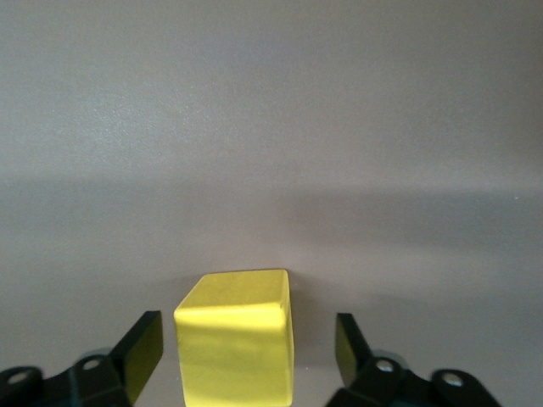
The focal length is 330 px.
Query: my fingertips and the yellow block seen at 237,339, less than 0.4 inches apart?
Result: no
